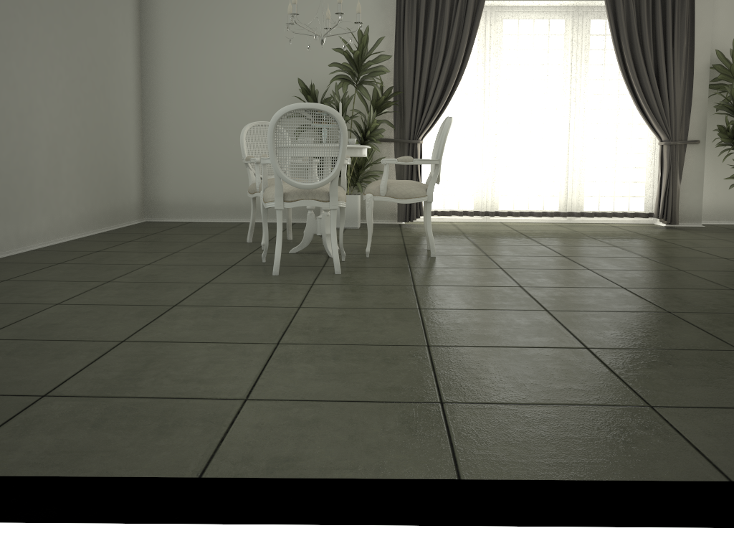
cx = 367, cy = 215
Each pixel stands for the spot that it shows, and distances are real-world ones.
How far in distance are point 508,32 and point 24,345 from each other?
235 inches

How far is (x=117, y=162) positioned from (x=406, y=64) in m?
3.23

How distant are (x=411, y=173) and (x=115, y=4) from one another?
11.7 feet

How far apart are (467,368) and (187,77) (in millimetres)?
5951

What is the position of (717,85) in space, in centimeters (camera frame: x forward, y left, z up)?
(715, -396, 147)

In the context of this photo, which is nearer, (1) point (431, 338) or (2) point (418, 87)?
(1) point (431, 338)

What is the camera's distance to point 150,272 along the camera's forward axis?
4.03m

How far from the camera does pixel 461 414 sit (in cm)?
180

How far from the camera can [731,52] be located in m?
7.14

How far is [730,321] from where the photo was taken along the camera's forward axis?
2.87m

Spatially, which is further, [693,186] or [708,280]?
[693,186]

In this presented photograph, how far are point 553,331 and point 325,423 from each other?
1.32 metres

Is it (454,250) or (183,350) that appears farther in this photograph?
(454,250)

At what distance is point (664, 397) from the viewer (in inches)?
76.2

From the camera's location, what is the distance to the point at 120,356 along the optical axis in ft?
7.57

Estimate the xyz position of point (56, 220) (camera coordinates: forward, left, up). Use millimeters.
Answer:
(5402, 2647, -43)

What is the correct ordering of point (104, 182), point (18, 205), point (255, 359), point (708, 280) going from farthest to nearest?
point (104, 182) → point (18, 205) → point (708, 280) → point (255, 359)

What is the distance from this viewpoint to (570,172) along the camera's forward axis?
7172 mm

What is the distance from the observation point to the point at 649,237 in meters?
6.07

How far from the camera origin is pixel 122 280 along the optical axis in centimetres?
374

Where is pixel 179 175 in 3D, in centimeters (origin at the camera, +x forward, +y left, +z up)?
(732, 217, 46)

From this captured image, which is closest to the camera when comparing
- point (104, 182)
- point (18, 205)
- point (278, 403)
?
point (278, 403)

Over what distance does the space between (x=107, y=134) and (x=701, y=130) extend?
21.0 ft
